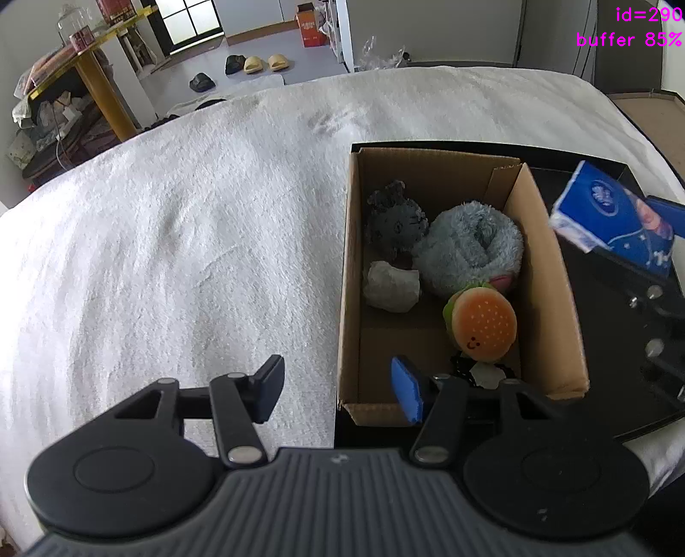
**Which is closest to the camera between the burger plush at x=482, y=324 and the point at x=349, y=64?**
the burger plush at x=482, y=324

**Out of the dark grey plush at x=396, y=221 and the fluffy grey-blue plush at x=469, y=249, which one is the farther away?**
the dark grey plush

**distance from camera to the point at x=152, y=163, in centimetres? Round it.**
~43 cm

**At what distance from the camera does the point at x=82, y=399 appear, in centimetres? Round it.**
~25 cm

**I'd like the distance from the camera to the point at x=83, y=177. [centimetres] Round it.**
~47 cm

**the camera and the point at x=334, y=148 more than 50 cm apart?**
no

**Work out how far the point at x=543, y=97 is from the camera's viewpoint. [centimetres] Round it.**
~40 cm

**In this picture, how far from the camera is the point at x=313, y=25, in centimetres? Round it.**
~135 cm

